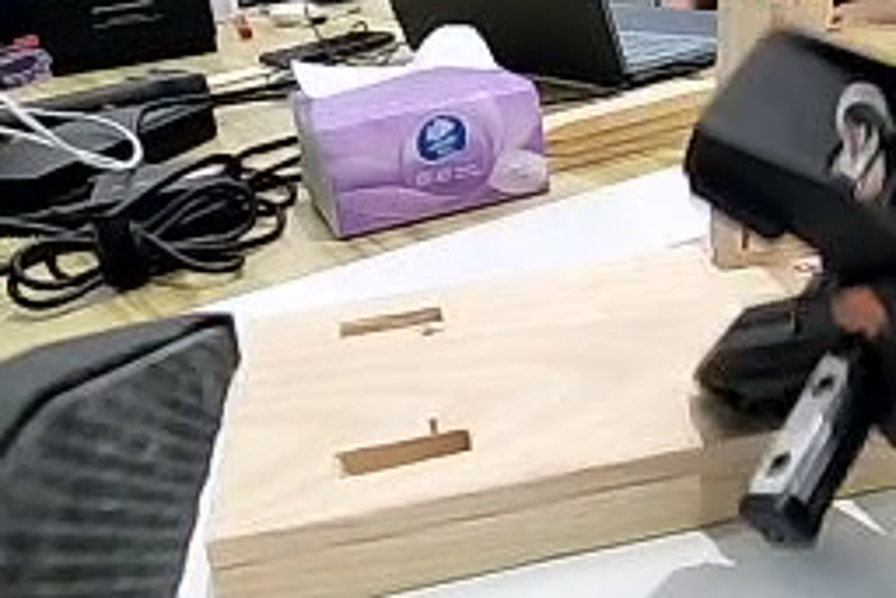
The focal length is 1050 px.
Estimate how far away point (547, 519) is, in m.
0.280
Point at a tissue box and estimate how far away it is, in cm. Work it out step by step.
Position in the image: (414, 148)
Edges: (305, 164), (541, 114)
Span in the image = sqrt((541 - 305)^2 + (164 - 114)^2) = 241 px
True span: about 12.9 cm
Distance from the camera = focal length * true span / span in the image = 1050 * 12.9 / 241 = 56.2 cm
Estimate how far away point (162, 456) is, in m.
0.085
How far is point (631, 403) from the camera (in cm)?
30.6
